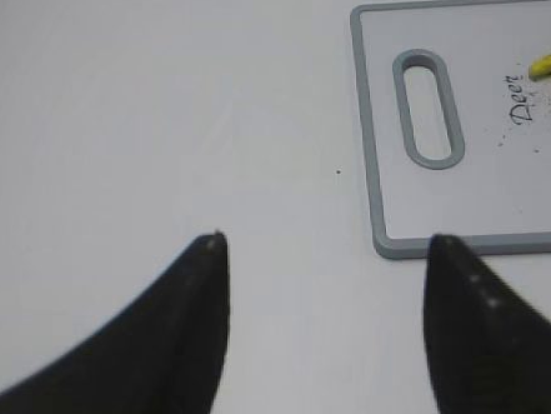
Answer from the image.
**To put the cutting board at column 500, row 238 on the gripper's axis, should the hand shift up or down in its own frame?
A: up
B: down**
B

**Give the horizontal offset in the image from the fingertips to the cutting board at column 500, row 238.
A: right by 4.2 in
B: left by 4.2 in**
A

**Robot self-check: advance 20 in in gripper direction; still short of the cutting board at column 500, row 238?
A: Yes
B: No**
B

